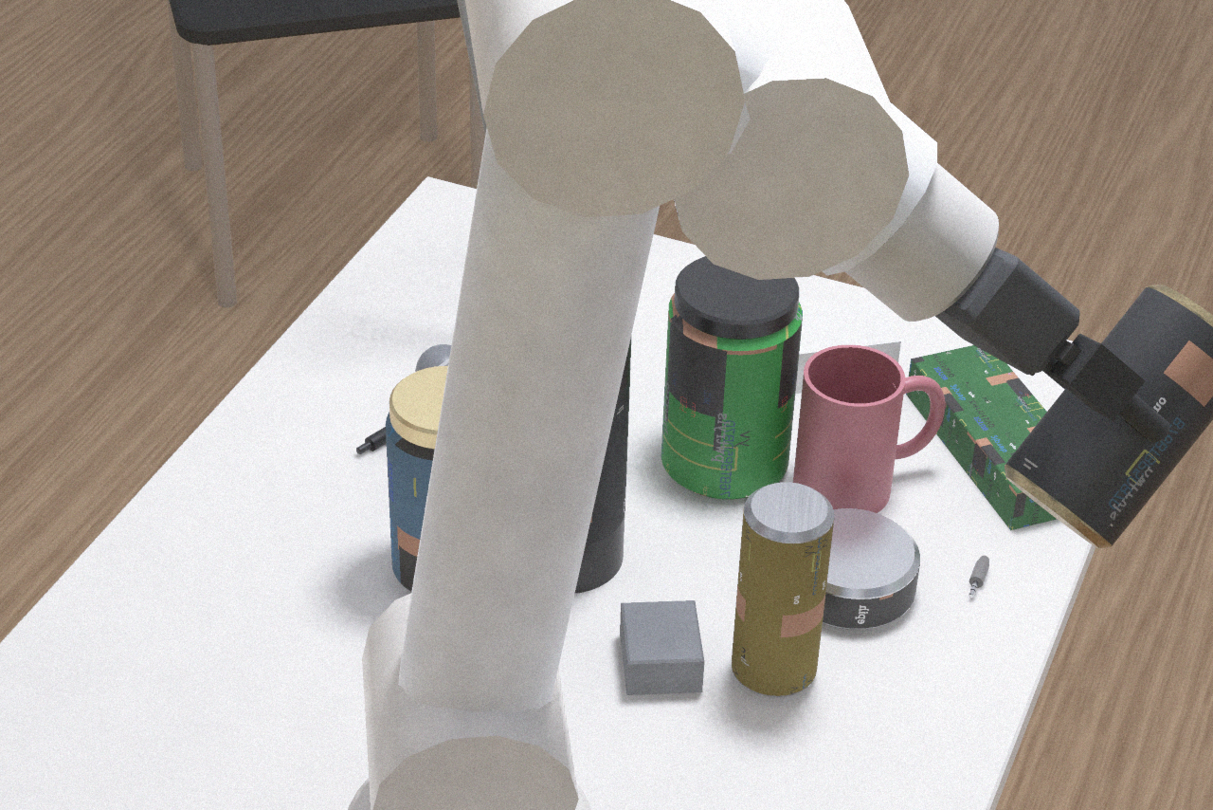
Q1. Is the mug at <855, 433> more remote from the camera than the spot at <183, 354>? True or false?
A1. false

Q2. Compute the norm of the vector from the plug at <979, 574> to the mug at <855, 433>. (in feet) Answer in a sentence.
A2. That's roughly 0.4ft.

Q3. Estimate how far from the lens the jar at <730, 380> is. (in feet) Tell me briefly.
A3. 4.8ft or so.

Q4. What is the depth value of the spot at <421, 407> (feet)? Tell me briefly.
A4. Approximately 4.5ft.

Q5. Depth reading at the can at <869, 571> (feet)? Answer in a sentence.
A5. The camera is 4.7ft from the can at <869, 571>.

